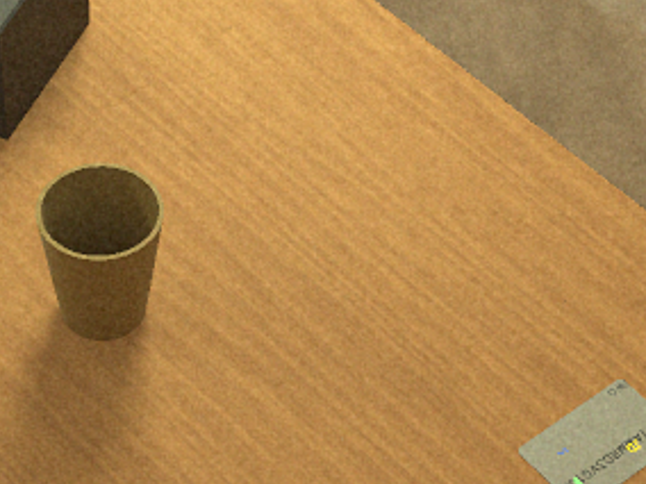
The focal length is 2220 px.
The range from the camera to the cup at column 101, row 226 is 133 cm.
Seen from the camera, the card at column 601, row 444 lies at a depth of 130 cm.
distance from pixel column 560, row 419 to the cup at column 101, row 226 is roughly 30 cm
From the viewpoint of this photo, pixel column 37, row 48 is 142 cm away.
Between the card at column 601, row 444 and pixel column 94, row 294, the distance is 31 cm.
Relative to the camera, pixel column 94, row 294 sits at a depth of 128 cm.
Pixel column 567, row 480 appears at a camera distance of 128 cm.
